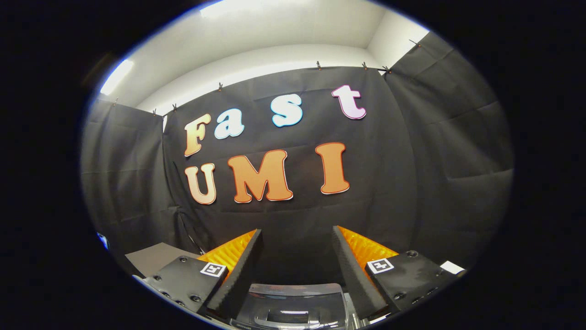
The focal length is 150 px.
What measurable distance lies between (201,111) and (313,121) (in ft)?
3.080

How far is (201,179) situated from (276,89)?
0.912 m

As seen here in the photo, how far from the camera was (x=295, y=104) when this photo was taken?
34.25 inches

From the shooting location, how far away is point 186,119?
0.990m

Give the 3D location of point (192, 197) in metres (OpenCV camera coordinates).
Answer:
(-0.825, 0.240, 0.959)

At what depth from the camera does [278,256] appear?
34.20 inches

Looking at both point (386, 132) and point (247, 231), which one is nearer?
point (386, 132)

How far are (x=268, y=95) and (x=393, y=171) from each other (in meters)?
0.994

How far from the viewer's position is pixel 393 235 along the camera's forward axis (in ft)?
2.488

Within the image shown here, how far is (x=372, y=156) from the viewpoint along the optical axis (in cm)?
80.2

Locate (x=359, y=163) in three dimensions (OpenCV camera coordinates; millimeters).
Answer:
(356, -49, 809)

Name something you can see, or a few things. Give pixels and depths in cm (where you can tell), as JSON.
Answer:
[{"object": "washing machine", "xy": [293, 305]}, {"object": "black cloth wall", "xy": [409, 161], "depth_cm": 76.2}, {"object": "small white tag", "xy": [452, 266]}]

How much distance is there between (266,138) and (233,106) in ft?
1.370

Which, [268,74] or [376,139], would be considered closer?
[376,139]

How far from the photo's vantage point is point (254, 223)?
88.0 cm

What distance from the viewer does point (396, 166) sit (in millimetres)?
775

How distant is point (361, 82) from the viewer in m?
0.830
